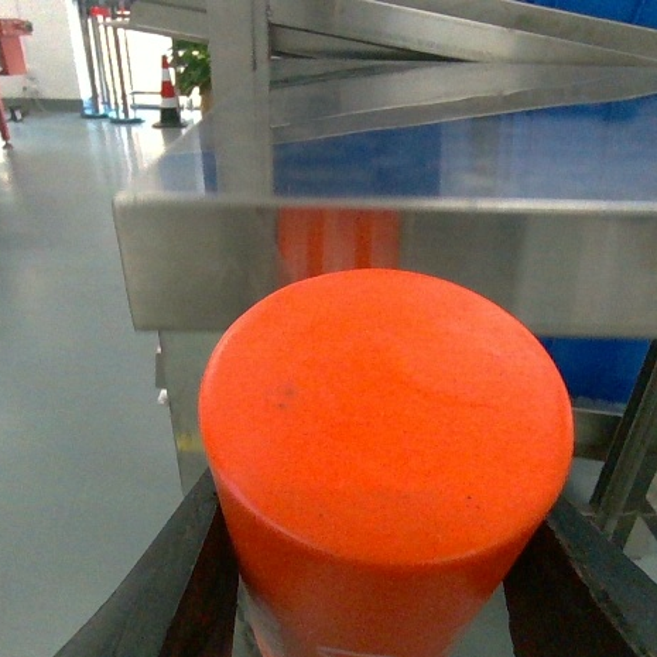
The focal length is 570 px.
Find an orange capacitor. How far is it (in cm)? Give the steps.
Position in the image: (385, 468)
Edges: (212, 473), (568, 473)
Span in the image = 568 - 212 = 356 px
Actual span ≈ 4.1 cm
Distance = focal length · actual span / span in the image = 570 · 4.1 / 356 = 6.6 cm
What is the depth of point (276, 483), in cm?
6.4
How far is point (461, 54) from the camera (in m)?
0.663
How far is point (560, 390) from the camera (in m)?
0.071
